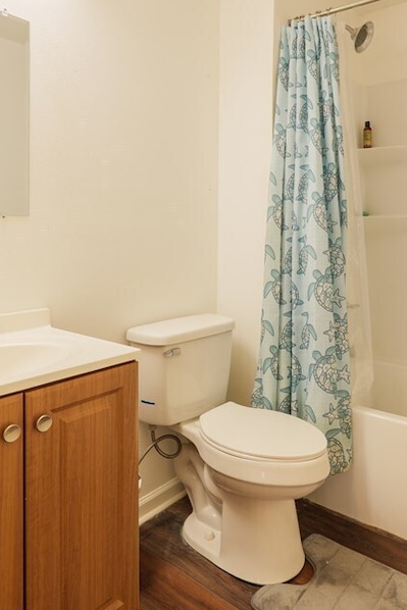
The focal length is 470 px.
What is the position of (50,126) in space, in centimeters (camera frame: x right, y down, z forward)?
(-49, -57, 148)

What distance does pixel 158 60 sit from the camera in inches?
69.9

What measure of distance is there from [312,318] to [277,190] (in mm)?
540

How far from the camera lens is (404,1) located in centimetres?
230

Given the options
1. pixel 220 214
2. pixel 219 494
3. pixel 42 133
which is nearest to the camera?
pixel 42 133

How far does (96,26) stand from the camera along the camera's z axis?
1549 millimetres

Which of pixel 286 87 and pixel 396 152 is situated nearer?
pixel 286 87

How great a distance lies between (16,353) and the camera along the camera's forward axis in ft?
4.36

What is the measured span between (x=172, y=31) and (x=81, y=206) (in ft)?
2.86

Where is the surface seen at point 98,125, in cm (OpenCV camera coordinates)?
(-37, -63, 160)

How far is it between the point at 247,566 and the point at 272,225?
3.93ft

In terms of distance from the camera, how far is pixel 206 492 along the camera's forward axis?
6.09 ft

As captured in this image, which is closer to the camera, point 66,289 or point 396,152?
point 66,289

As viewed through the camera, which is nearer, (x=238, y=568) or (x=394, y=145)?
(x=238, y=568)

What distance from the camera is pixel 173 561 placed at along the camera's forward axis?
1.74 meters

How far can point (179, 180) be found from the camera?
193 cm

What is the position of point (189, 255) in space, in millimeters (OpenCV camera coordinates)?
(-58, -222, 2021)

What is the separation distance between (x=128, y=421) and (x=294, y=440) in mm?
588

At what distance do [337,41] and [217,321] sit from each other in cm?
127

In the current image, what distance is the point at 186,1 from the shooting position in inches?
72.8

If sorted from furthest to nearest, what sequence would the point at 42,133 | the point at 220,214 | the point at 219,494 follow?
the point at 220,214, the point at 219,494, the point at 42,133

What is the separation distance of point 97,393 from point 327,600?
1.02m

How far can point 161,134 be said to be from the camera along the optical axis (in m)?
1.83
